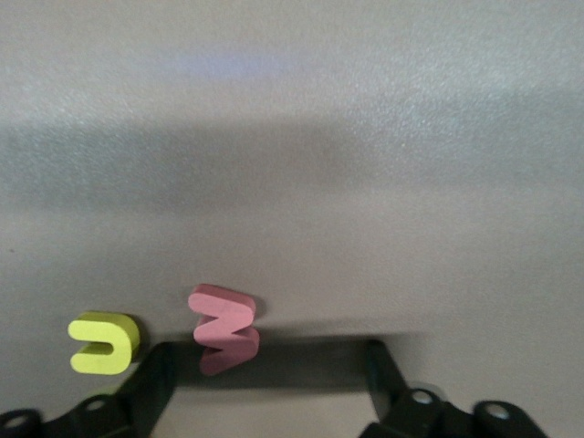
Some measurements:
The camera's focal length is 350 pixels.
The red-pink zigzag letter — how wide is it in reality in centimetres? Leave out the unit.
2.3
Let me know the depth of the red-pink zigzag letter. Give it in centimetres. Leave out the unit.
13.6
